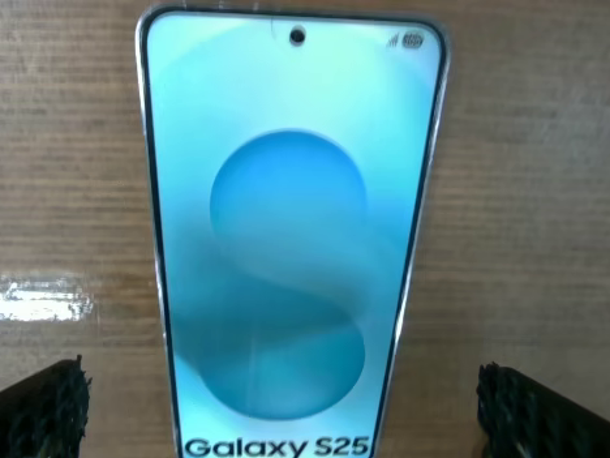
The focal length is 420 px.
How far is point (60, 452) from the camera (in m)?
0.09
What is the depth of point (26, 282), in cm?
12.3
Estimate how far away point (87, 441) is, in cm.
15.1
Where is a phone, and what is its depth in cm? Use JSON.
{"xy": [292, 97], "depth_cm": 10.1}
